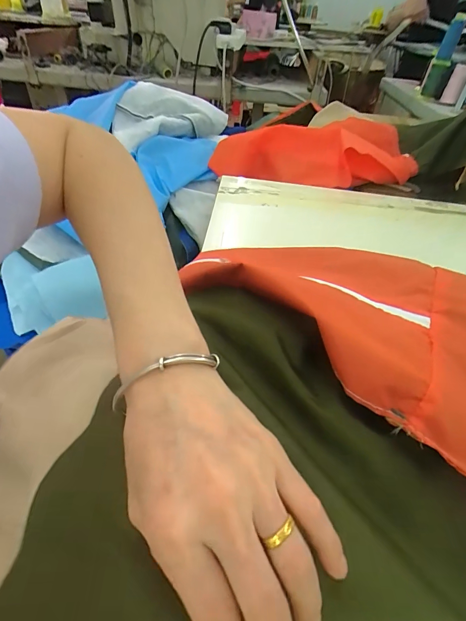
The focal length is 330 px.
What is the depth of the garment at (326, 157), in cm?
62.4
